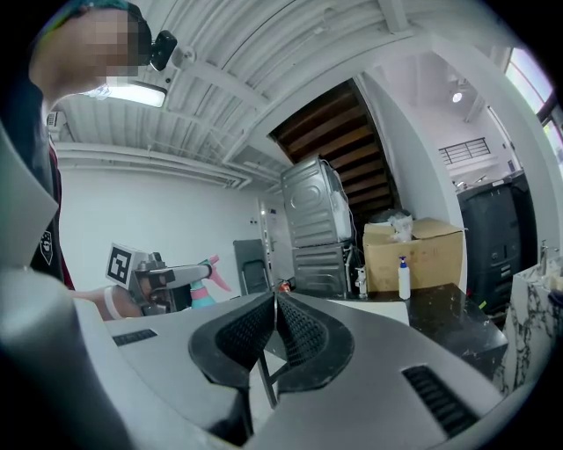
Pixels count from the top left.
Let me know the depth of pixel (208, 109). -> 48.7 inches
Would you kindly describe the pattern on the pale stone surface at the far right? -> It is white with dark, irregular marble-like veining.
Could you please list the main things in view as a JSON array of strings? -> ["person", "gripper jaws", "handheld device with a square marker", "pink and teal object", "cardboard box", "white bottle with a blue top", "stacked silver-grey appliances", "dark countertop", "staircase underside", "ceiling light"]
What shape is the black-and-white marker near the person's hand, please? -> Square
